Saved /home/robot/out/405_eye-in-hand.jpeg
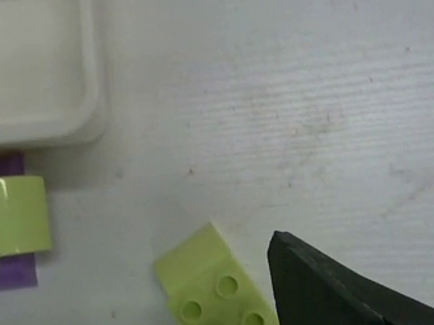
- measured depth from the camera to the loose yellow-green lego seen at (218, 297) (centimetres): 18.7
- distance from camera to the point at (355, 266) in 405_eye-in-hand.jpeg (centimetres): 22.7
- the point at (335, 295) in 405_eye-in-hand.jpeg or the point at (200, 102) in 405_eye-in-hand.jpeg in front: point at (335, 295) in 405_eye-in-hand.jpeg
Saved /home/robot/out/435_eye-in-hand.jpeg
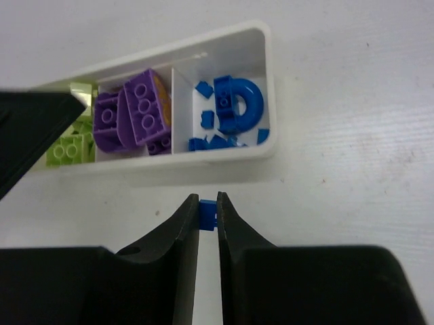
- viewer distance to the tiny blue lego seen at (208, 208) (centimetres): 13.8
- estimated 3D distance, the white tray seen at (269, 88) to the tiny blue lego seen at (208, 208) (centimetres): 9.1
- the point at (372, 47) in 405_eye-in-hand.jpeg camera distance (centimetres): 24.0
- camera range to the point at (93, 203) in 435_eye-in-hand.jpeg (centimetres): 30.6
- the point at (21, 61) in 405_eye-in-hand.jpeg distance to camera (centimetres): 23.8
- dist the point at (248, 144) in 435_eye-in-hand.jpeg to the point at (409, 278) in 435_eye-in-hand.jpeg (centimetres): 15.4
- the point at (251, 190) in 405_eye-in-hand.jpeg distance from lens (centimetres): 23.2
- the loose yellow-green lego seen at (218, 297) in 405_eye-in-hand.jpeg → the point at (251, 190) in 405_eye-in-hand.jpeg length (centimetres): 6.0
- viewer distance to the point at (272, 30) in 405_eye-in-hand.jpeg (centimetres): 24.1
